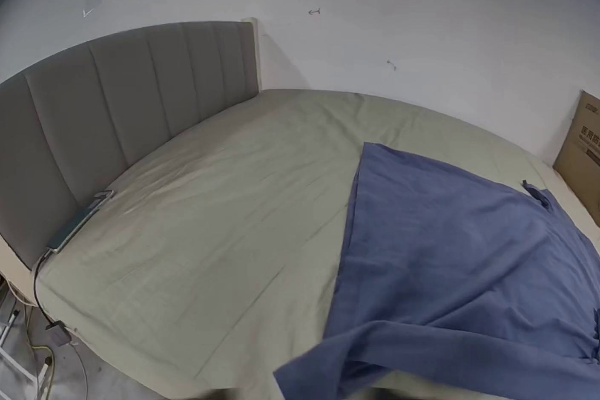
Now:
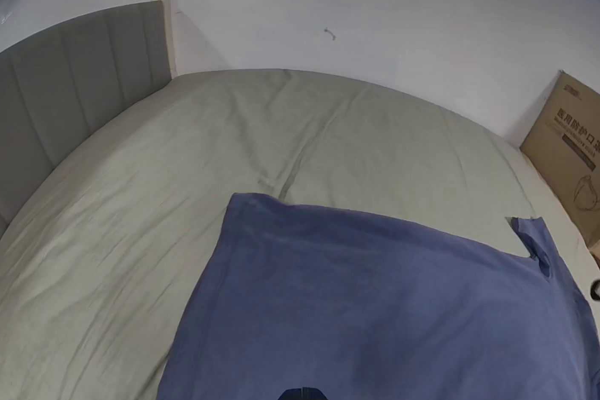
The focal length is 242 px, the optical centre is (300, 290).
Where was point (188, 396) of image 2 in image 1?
[345, 240]
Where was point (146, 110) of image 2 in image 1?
[251, 110]
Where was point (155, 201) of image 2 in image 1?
[294, 157]
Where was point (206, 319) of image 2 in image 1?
[351, 209]
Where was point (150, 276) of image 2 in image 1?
[306, 189]
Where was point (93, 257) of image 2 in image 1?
[250, 178]
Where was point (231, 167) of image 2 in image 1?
[344, 147]
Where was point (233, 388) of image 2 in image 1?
[375, 238]
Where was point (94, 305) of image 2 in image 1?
[259, 199]
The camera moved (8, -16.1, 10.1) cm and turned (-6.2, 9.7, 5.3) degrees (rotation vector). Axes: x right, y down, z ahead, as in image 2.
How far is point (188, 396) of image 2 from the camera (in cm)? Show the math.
Same point in image 1: (345, 240)
Lens distortion: too large to triangulate
Depth ≈ 15.2 cm
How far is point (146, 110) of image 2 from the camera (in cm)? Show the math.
Same point in image 1: (251, 110)
Lens distortion: too large to triangulate
Depth ≈ 41.3 cm
